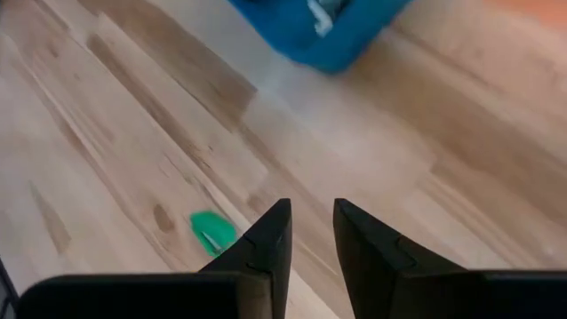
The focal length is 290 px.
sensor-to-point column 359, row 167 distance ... 0.199 m
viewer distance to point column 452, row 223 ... 0.174 m
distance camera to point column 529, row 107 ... 0.158 m
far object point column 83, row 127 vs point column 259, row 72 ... Point column 83, row 127
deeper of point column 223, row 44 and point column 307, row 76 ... Point column 223, row 44
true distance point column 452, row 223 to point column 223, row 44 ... 0.224 m
